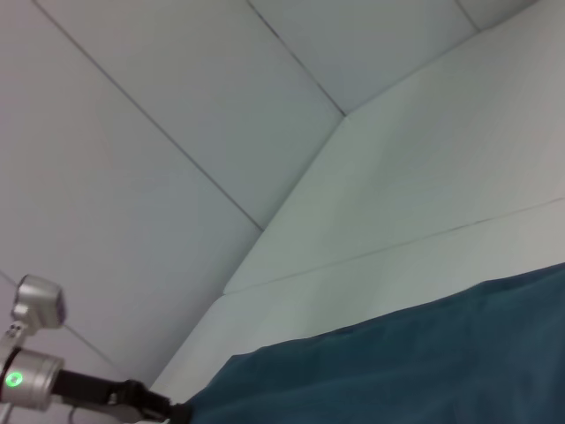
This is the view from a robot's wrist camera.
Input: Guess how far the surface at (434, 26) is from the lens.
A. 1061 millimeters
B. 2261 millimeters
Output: A.
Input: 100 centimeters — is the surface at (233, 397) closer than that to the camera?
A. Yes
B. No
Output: A.
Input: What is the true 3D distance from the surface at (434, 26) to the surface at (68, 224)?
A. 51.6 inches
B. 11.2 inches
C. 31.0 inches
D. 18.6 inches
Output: C.
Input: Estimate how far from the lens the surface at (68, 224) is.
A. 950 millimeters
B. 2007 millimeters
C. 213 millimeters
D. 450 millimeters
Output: A.
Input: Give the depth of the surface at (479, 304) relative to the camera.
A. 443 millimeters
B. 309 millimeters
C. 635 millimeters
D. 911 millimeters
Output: A.
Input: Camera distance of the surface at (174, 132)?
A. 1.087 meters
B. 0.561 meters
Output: A.
